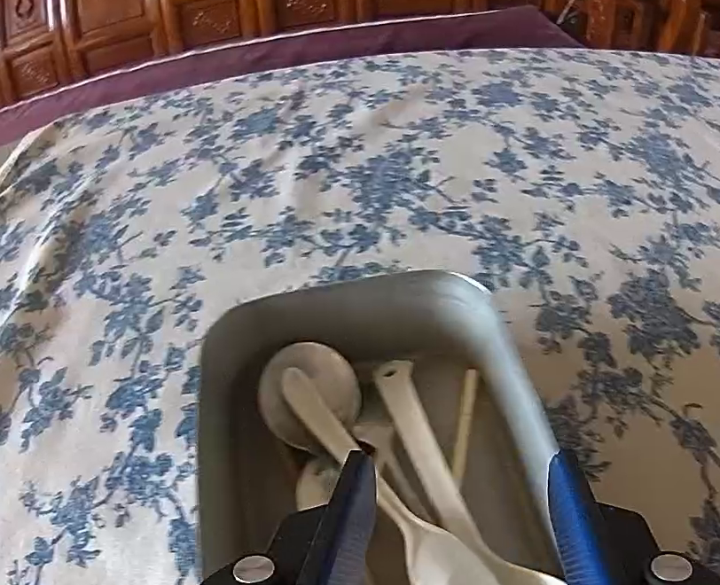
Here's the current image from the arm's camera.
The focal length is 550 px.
In this photo, of point (488, 146) and point (471, 526), the more distant one is point (488, 146).
The scene depth at point (503, 78) is 529 millimeters.
The distance from the camera to point (166, 14) is 1095 millimeters.
Between point (49, 542) and point (264, 270), the more distant from the lens is point (264, 270).
The camera is separated from point (293, 245) by 343 millimeters.
The distance of point (503, 78) from point (293, 245) is about 329 millimeters.
